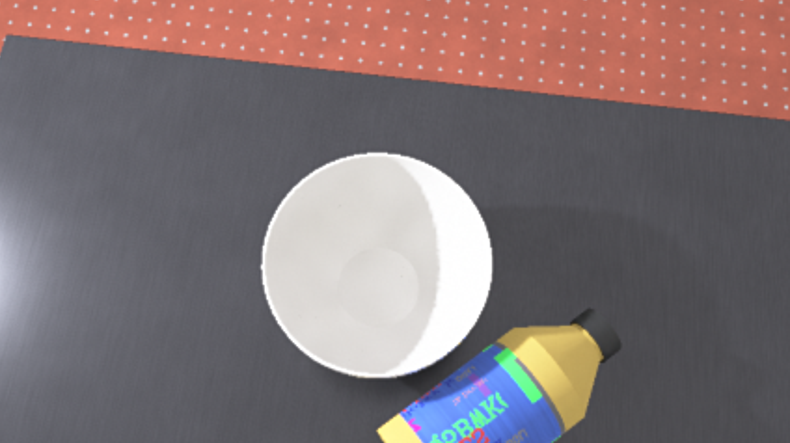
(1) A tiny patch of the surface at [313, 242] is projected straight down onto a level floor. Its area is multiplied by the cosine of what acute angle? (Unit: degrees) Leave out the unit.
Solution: 49
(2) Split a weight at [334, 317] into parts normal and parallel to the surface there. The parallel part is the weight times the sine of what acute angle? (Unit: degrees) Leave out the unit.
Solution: 38
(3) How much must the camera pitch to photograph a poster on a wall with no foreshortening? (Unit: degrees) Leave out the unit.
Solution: 72
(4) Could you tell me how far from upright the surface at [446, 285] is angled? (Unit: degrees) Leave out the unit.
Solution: 46
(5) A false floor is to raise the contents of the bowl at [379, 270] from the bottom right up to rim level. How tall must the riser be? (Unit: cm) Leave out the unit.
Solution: 6.7
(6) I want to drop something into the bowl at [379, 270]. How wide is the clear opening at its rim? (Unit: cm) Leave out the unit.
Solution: 12.7
